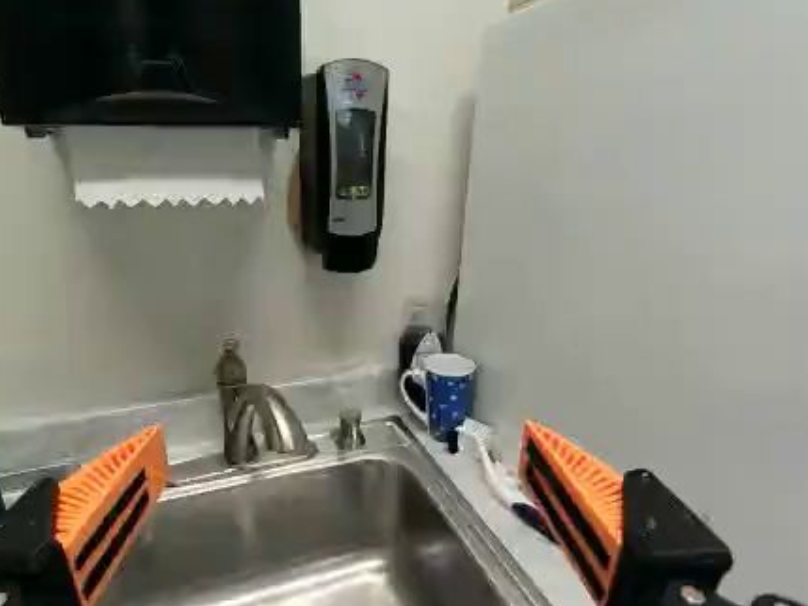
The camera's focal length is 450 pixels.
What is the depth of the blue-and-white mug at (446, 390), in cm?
77.8
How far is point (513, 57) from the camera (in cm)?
61.4
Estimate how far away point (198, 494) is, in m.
0.703
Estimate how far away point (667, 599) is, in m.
0.104
